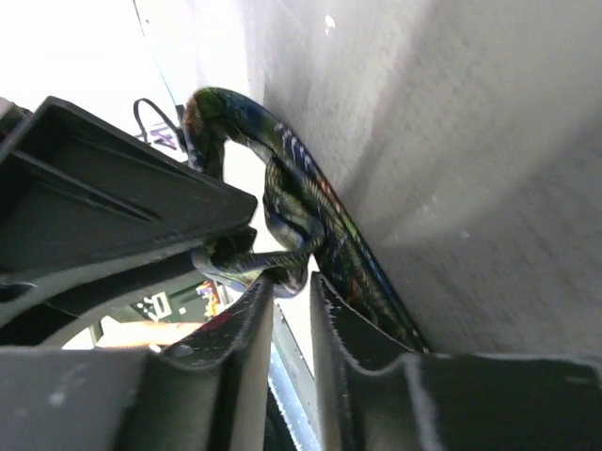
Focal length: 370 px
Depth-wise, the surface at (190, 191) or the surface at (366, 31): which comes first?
the surface at (366, 31)
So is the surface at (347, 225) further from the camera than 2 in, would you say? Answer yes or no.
yes
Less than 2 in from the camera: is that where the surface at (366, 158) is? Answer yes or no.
no
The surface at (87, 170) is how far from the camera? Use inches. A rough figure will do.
5 in
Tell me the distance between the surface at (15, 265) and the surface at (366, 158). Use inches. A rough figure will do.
4 in
